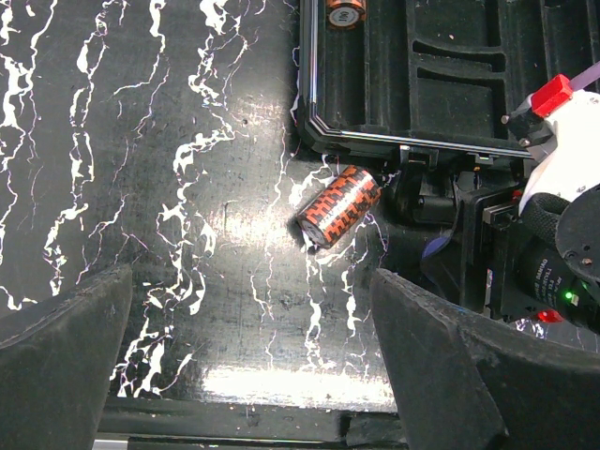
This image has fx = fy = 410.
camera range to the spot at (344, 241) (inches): 14.9
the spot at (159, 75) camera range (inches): 14.1
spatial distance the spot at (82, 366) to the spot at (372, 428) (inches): 12.7
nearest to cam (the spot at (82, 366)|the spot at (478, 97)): spot at (82, 366)
